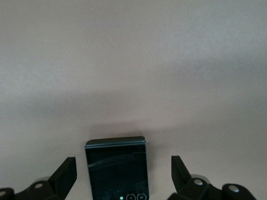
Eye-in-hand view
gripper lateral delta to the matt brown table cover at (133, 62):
Right by 1.0 centimetres.
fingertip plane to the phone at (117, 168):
1.5 centimetres.
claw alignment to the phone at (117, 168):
Left by 0.8 centimetres and down by 1.9 centimetres.
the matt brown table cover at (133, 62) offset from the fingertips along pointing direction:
3.2 centimetres.
